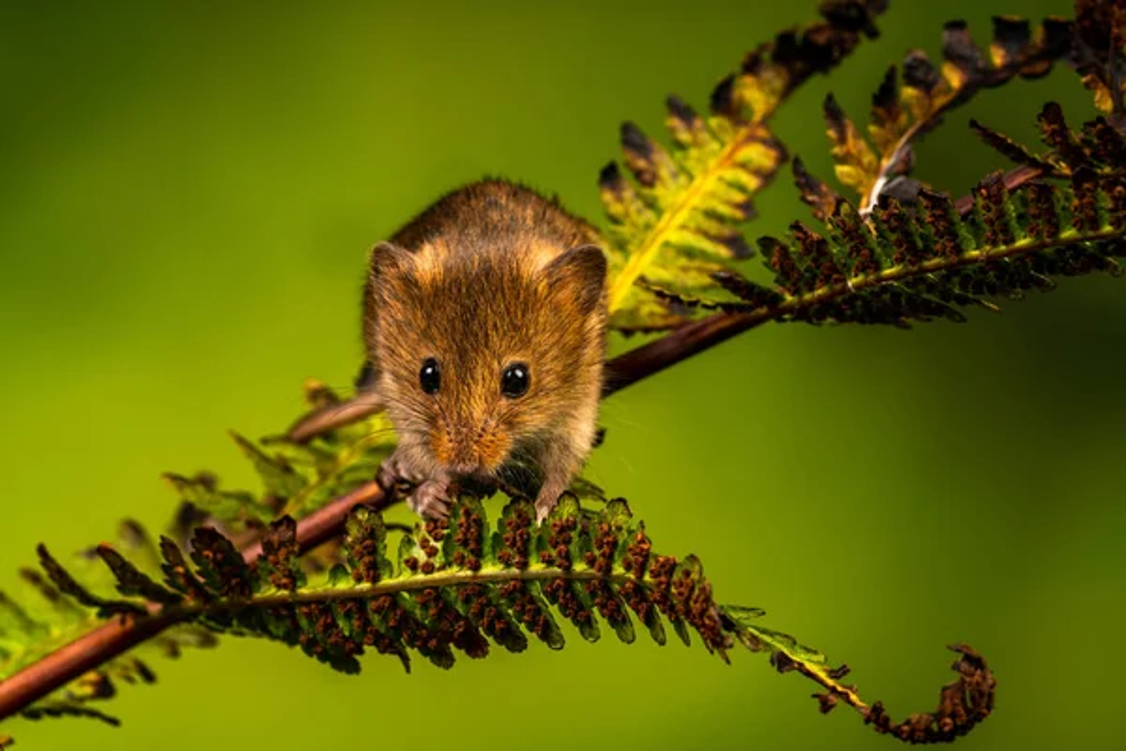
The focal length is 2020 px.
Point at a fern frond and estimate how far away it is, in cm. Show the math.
Position in the image: (486, 601)
Edges: (44, 556), (982, 661)
Apparent size = sqrt((982 - 44)**2 + (661 - 556)**2) = 944 px
Actual size ~ 8.9 cm
Distance = focal length * actual size / apparent size = 2020 * 8.9 / 944 = 19.0 cm
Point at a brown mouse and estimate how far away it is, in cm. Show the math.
Position in the image: (488, 346)
Edges: (481, 485), (496, 181)
Apparent size = sqrt((496 - 481)**2 + (485 - 181)**2) = 304 px
Actual size ~ 3.7 cm
Distance = focal length * actual size / apparent size = 2020 * 3.7 / 304 = 24.6 cm
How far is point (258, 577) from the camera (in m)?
0.20
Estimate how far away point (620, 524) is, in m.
0.18
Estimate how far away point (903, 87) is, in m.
0.21
